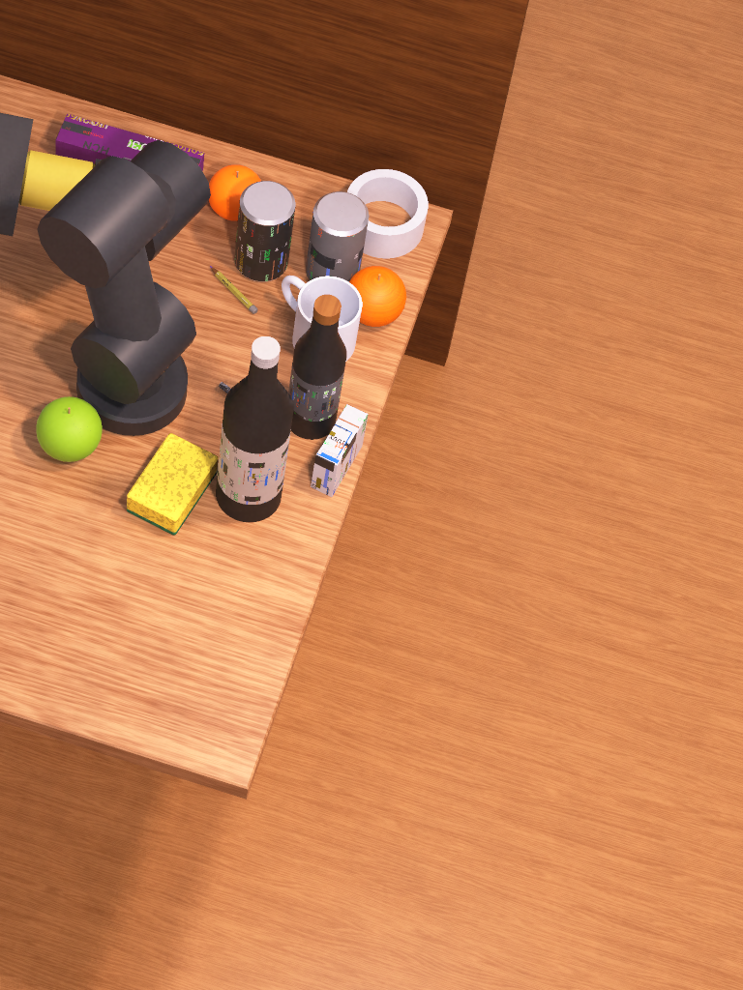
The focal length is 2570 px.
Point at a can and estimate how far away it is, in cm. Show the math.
Pixel: (337, 236)
Endpoints: (332, 276), (344, 191)
Apparent size = √((344 − 332)² + (276 − 191)²) = 86 px
Physical size ≈ 10.4 cm
Distance = focal length × physical size ÷ apparent size = 2570 × 10.4 ÷ 86 = 310.8 cm
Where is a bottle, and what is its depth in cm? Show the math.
Pixel: (254, 439)
Endpoints: (222, 424), (289, 433)
Apparent size = √((289 − 222)² + (433 − 424)²) = 68 px
Physical size ≈ 7.4 cm
Distance = focal length × physical size ÷ apparent size = 2570 × 7.4 ÷ 68 = 279.7 cm
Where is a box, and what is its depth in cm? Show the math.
Pixel: (339, 451)
Endpoints: (315, 489), (362, 410)
Apparent size = √((362 − 315)² + (489 − 410)²) = 92 px
Physical size ≈ 10.7 cm
Distance = focal length × physical size ÷ apparent size = 2570 × 10.7 ÷ 92 = 298.9 cm
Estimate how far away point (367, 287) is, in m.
3.046
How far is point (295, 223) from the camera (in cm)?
316.4
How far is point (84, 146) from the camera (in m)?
3.147
